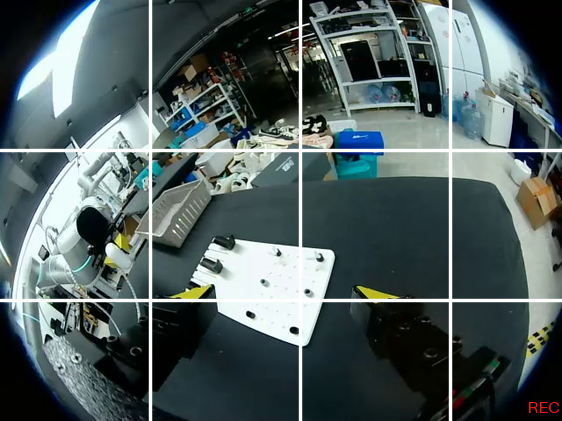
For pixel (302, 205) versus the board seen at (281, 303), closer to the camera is the board seen at (281, 303).
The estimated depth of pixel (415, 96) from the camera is 175 cm.
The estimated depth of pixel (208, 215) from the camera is 55 cm.
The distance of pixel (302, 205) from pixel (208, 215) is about 31 cm.
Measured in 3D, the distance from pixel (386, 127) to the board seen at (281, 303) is 250 cm.
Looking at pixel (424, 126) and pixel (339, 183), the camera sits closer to pixel (339, 183).
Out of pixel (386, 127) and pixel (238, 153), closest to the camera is pixel (238, 153).
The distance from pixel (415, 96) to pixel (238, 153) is 268 cm.
